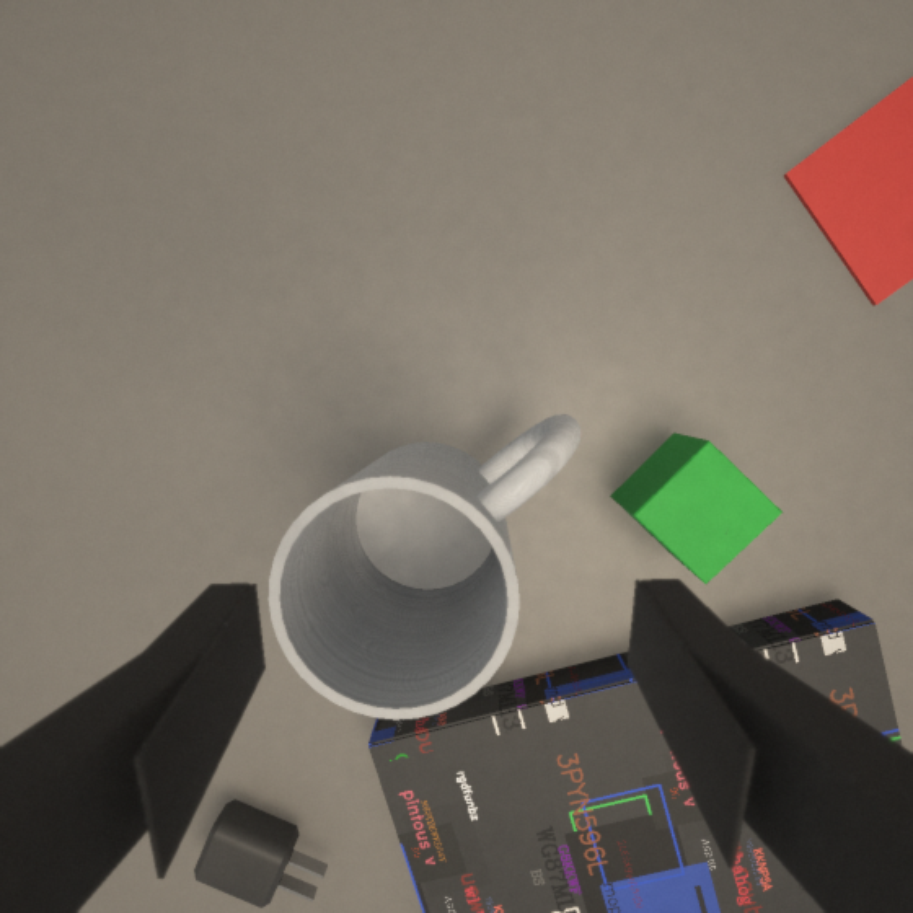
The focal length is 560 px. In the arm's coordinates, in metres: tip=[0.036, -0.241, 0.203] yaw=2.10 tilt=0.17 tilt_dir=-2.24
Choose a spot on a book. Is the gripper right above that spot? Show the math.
Book: pixel (599, 786)
Where the gripper would land: (466, 494)
Gap right in the image ≈ 0.055 m
Gap up in the image ≈ -0.117 m
Image right, in the arm's axes = (cos(yaw), sin(yaw)) = (cos(2.10), sin(2.10)) = (-0.505, 0.863)
Image up, in the arm's axes = (-sin(yaw), cos(yaw)) = (-0.863, -0.505)
Move = gap right × image right + gap up × image up = 0.055 × (-0.505, 0.863) + (-0.117) × (-0.863, -0.505) = (0.073, 0.107) m
Goal = tip + move = (0.036, -0.241) + (0.073, 0.107) = (0.109, -0.134) m
Length of the move = √(0.073² + 0.107²) = 0.130 m
Lined up (within 0.02 m)? 0.130 ≥ 0.02, so no
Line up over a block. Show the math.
Block: pixel (696, 504)
Where the gripper would land: (466, 494)
Gap right in the image ≈ 0.082 m
Gap up in the image ≈ 0.003 m
Image right, in the arm's axes = (cos(yaw), sin(yaw)) = (cos(2.10), sin(2.10)) = (-0.505, 0.863)
Image up, in the arm's axes = (-sin(yaw), cos(yaw)) = (-0.863, -0.505)
Move = gap right × image right + gap up × image up = 0.082 × (-0.505, 0.863) + 0.003 × (-0.863, -0.505) = (-0.044, 0.069) m
Goal = tip + move = (0.036, -0.241) + (-0.044, 0.069) = (-0.008, -0.172) m
Length of the move = √((-0.044)² + 0.069²) = 0.082 m
Lined up to begin with (within 0.02 m)? 0.082 ≥ 0.02, so no
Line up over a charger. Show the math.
Charger: pixel (255, 856)
Where the gripper would land: (466, 494)
Gap right in the image ≈ -0.090 m
Gap up in the image ≈ -0.155 m
Image right, in the arm's axes = (cos(yaw), sin(yaw)) = (cos(2.10), sin(2.10)) = (-0.505, 0.863)
Image up, in the arm's axes = (-sin(yaw), cos(yaw)) = (-0.863, -0.505)
Move = gap right × image right + gap up × image up = -0.090 × (-0.505, 0.863) + (-0.155) × (-0.863, -0.505) = (0.179, 0.001) m
Goal = tip + move = (0.036, -0.241) + (0.179, 0.001) = (0.215, -0.240) m
Length of the move = √(0.179² + 0.001²) = 0.179 m
Lined up to begin with (within 0.02 m)? 0.179 ≥ 0.02, so no
